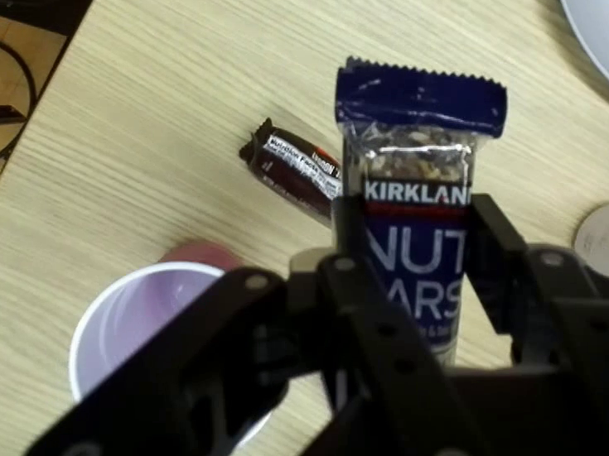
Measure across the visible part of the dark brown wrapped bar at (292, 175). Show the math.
Real span ≈ 3.6 cm
Edge pixels: (280, 195), (313, 143)
Apparent span = √((313 - 280)² + (195 - 143)²) = 62 px
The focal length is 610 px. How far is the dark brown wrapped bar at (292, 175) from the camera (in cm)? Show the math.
Depth = focal length × real span / apparent span = 610 × 3.6 / 62 = 35.4 cm
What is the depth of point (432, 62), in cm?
37.7
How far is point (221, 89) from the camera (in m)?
0.368
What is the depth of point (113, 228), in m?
0.372
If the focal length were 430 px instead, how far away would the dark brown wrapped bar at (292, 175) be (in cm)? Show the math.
Depth = focal length × real span / apparent span = 430 × 3.6 / 62 = 25.0 cm
